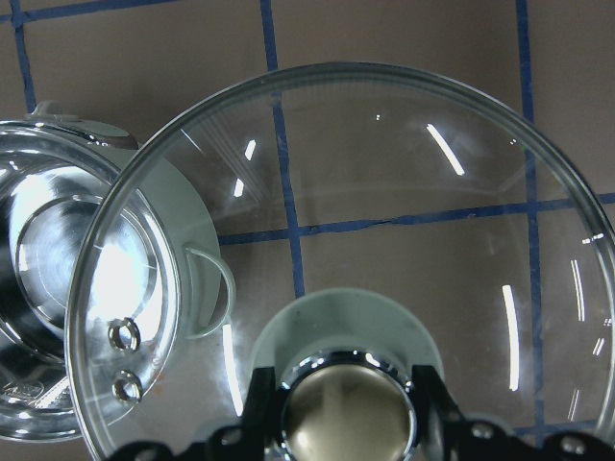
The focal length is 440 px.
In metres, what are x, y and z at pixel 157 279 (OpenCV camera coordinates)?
(-0.121, 0.041, 0.344)

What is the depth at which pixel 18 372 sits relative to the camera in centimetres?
38.0

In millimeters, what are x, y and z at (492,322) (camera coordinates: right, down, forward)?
(181, 96, 448)

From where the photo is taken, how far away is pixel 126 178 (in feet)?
0.63

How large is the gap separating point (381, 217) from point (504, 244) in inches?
4.84

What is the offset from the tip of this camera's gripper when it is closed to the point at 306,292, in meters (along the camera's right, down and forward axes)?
(-0.018, 0.006, 0.291)

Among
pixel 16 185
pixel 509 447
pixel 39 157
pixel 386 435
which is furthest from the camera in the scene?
pixel 16 185

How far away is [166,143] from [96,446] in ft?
0.45

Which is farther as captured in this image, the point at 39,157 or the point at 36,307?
the point at 36,307

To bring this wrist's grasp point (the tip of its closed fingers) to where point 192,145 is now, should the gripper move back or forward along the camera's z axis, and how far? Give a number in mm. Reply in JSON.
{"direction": "forward", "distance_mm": 35}

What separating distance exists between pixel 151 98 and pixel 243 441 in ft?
1.29

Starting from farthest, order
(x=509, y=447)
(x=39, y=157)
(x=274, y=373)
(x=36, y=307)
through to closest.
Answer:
(x=36, y=307) > (x=39, y=157) > (x=274, y=373) > (x=509, y=447)

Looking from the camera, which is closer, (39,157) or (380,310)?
(380,310)

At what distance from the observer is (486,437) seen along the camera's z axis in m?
0.11

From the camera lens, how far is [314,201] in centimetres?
43.7

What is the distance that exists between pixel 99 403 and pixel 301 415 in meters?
0.12

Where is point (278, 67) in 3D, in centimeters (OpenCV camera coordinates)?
(-3.3, -15.2, 42.3)

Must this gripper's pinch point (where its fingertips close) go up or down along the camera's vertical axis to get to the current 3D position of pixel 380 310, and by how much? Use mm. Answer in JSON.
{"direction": "up", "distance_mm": 31}

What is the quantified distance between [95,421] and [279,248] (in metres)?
0.26

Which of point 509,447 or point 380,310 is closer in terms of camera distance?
point 509,447

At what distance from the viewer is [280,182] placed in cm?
43.5

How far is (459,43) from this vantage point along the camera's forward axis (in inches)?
16.32

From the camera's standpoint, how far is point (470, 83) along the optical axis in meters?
0.42

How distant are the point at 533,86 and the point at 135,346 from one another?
1.327ft

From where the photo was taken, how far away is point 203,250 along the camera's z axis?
336 mm

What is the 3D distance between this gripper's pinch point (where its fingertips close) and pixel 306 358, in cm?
3.0

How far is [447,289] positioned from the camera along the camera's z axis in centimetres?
44.5
